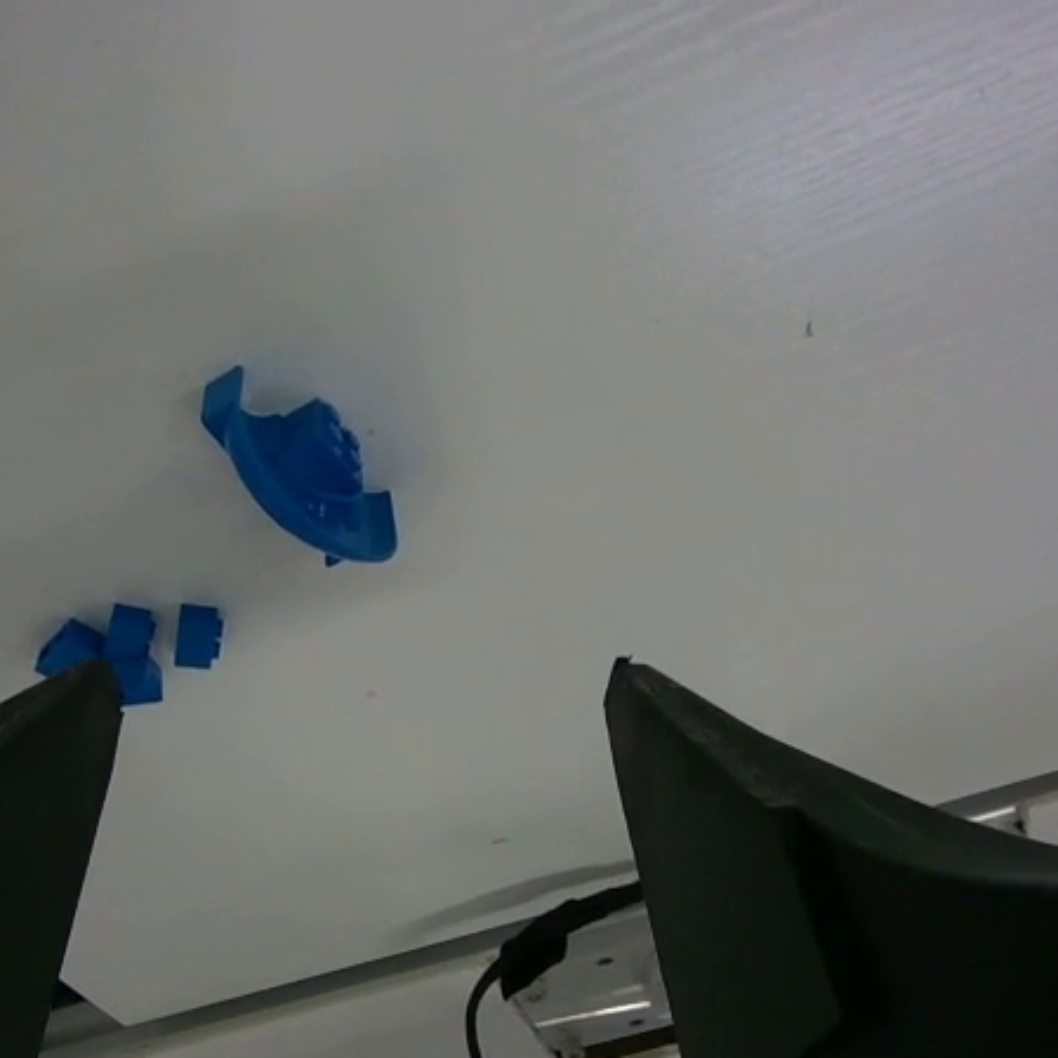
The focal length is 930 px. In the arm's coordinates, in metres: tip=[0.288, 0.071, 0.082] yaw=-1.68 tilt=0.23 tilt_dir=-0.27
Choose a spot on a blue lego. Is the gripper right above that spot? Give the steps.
Blue lego: at (300, 470)
Spot straight below the gripper: (355, 486)
Gap right in the picture ~ -0.012 m
Gap up in the picture ~ 0.005 m
Picture right, in the arm's axes = (cos(yaw), sin(yaw)) = (cos(-1.68), sin(-1.68)) = (-0.109, -0.994)
Picture up, in the arm's axes = (-sin(yaw), cos(yaw)) = (0.994, -0.109)
Move = gap right * picture right + gap up * picture up = -0.012 * (-0.109, -0.994) + 0.005 * (0.994, -0.109) = (0.006, 0.011) m
Target = tip + move = (0.288, 0.071) + (0.006, 0.011) = (0.294, 0.082) m
Length of the move = sqrt(0.006**2 + 0.011**2) = 0.013 m
Lined up (within 0.02 m)? 0.013 < 0.02, so yes
